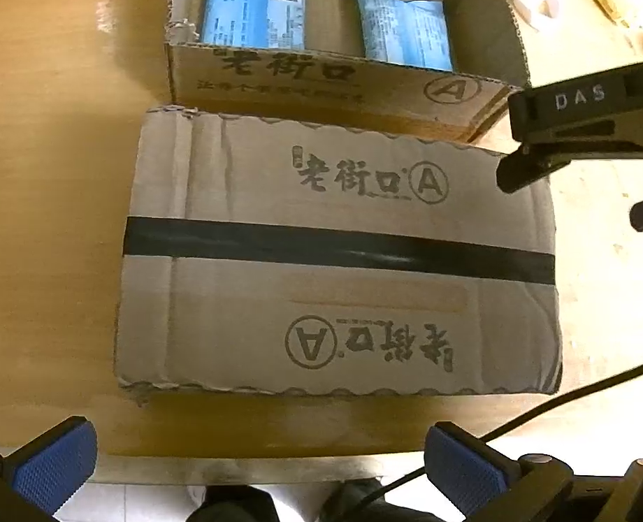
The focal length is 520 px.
The distance between the lens and the spot at pixel 464,469 is 11.4 centimeters.
The distance from the camera to the spot at pixel 163,109 is 22.7 centimeters.
The camera sees the spot at pixel 498,328 at a depth of 24.2 centimeters.
